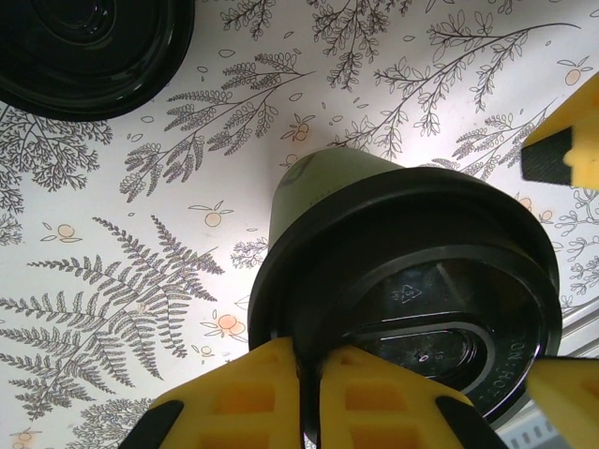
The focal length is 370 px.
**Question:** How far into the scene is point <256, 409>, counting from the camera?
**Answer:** ~7.1 cm

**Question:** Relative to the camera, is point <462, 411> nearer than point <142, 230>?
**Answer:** yes

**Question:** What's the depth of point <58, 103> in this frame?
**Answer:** ~13.5 cm

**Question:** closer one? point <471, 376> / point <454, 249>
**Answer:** point <454, 249>

